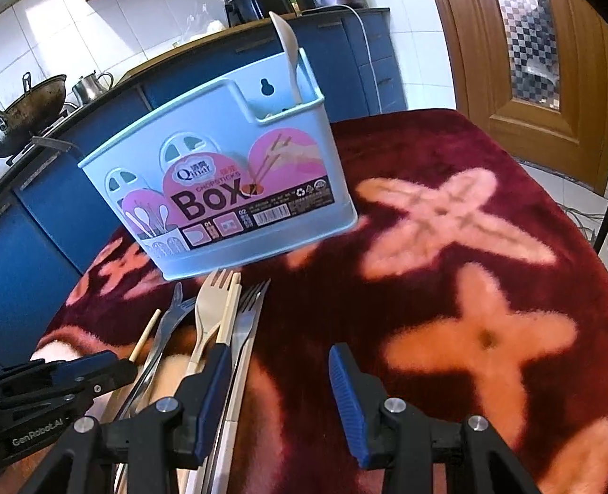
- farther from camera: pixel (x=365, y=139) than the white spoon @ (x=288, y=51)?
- Yes.
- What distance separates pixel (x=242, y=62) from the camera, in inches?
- Pixel (x=242, y=62) sits about 27.6 inches away.
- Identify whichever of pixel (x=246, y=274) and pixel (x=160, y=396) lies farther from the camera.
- That would be pixel (x=246, y=274).
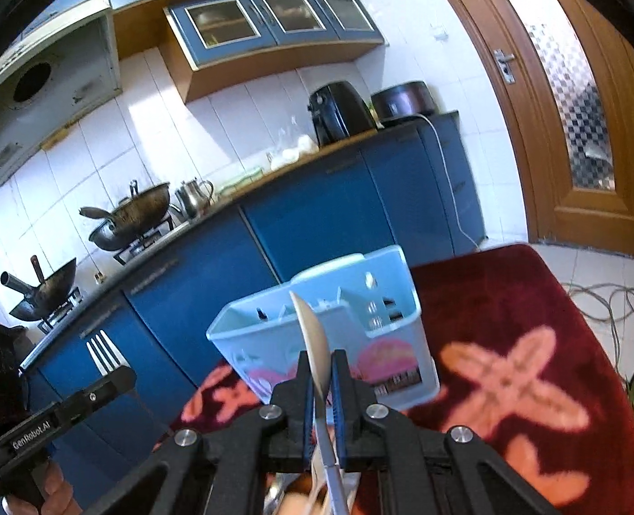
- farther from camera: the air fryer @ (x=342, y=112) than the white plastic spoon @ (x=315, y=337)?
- Yes.
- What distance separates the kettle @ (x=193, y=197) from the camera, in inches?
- The kettle @ (x=193, y=197) sits about 39.1 inches away.
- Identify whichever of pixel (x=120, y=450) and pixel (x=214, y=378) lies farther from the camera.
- That would be pixel (x=120, y=450).
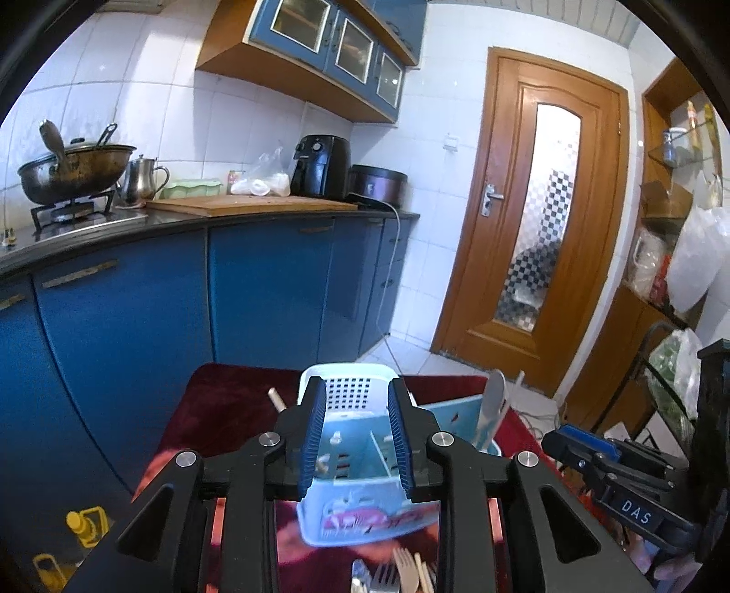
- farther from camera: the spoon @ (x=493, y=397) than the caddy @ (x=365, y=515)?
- Yes.
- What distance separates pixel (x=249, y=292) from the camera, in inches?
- Pixel (x=249, y=292) sits about 26.4 inches away.
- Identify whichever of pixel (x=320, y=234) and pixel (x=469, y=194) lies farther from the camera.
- That would be pixel (x=469, y=194).
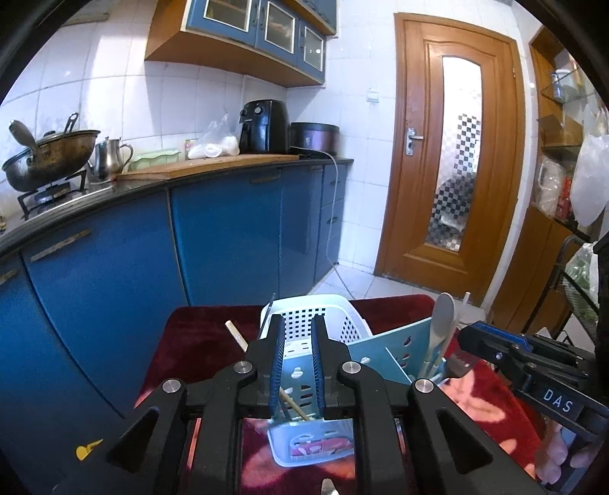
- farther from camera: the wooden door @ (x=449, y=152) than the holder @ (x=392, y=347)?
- Yes.
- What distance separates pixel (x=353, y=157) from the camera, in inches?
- Pixel (x=353, y=157) sits about 55.7 inches away.
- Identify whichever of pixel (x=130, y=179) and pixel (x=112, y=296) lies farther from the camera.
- That would be pixel (x=130, y=179).
